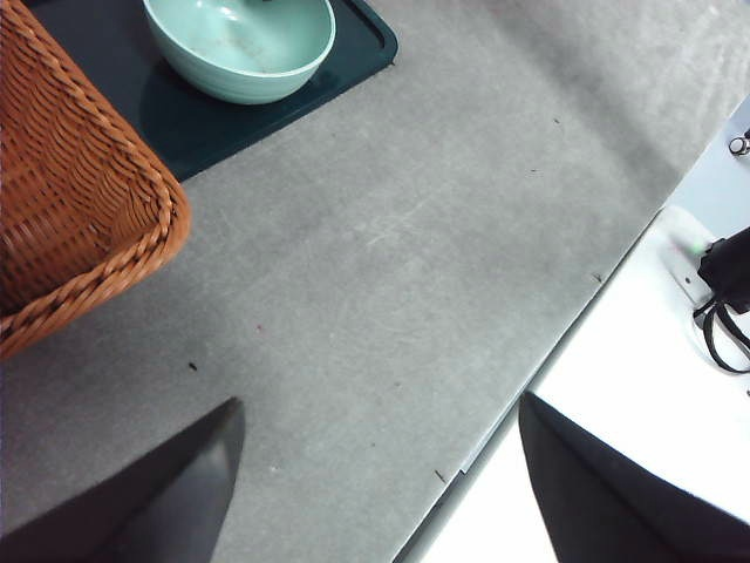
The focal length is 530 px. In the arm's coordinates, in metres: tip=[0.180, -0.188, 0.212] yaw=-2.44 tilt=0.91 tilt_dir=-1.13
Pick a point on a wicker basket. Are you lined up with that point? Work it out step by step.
Wicker basket: at (95, 214)
Where the gripper would land if lowered straight down: (274, 506)
Gap right in the picture ≈ -0.116 m
Gap up in the picture ≈ 0.144 m
Picture right, in the arm's axes = (cos(yaw), sin(yaw)) = (cos(-2.44), sin(-2.44)) = (-0.764, -0.645)
Picture up, in the arm's axes = (-sin(yaw), cos(yaw)) = (0.645, -0.764)
Move = gap right * picture right + gap up * picture up = -0.116 * (-0.764, -0.645) + 0.144 * (0.645, -0.764) = (0.182, -0.035) m
Goal = tip + move = (0.180, -0.188) + (0.182, -0.035) = (0.362, -0.223) m
Length of the move = sqrt(0.182^2 + (-0.035)^2) = 0.185 m
Lined up (within 0.02 m)? 0.185 >= 0.02, so no
